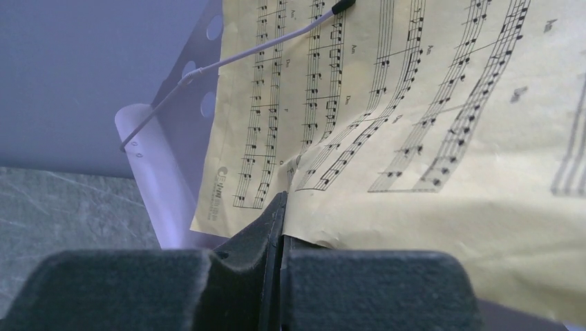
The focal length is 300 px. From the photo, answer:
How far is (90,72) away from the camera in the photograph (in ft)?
1.72

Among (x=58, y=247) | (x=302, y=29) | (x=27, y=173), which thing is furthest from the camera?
(x=27, y=173)

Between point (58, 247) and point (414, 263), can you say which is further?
point (58, 247)

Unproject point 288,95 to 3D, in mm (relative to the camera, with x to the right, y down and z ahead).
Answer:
(-6, -42, 181)

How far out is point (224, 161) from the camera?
19.9cm

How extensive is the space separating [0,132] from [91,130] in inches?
5.36

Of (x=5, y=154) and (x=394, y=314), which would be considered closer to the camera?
(x=394, y=314)

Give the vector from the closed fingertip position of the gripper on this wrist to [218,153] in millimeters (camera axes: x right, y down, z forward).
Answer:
(-48, -26, 53)

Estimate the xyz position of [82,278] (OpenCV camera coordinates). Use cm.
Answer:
(-2.3, 1.2, 3.2)

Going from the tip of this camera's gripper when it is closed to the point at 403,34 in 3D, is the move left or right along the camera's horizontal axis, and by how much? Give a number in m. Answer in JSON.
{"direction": "right", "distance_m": 0.054}

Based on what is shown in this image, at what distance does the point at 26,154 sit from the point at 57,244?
19.9cm

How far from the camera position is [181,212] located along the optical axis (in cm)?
20.9

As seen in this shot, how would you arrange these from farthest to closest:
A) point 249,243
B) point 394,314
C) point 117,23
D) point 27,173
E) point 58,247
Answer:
point 27,173
point 58,247
point 117,23
point 249,243
point 394,314

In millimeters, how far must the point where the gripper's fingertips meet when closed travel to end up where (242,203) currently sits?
45

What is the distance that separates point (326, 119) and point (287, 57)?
0.05 meters

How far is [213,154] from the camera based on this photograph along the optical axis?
20.3 cm

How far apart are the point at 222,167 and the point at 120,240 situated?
0.54 meters

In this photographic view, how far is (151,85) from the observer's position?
59.0 cm

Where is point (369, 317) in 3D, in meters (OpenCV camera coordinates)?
(0.007, 0.015, 0.029)

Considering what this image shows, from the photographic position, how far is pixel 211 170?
0.661ft

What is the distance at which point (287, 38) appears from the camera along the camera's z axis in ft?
0.61

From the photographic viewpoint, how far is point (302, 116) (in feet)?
0.56

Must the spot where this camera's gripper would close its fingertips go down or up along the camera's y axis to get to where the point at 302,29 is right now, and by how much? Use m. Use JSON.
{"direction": "up", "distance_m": 0.100}

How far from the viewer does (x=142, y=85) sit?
582 millimetres

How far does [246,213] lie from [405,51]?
12.2 centimetres

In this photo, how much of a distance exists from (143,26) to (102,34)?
0.06m
